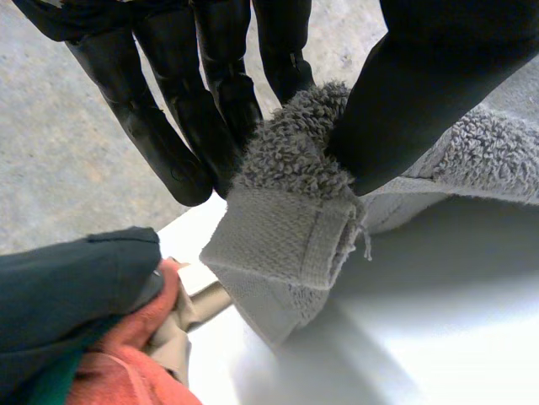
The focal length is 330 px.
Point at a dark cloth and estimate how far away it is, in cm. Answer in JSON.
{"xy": [62, 290], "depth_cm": 19.4}
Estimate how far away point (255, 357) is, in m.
0.25
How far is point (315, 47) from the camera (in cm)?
65.1
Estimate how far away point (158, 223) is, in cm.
61.8
